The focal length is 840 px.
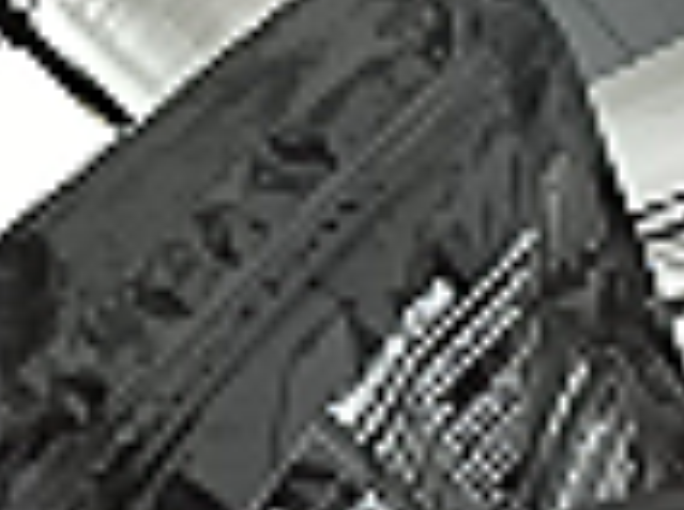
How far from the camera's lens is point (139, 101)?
2.882 ft

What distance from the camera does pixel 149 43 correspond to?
0.798 metres

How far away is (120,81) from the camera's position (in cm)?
86.4

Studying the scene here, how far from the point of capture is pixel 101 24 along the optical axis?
2.660ft

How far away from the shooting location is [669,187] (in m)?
0.644
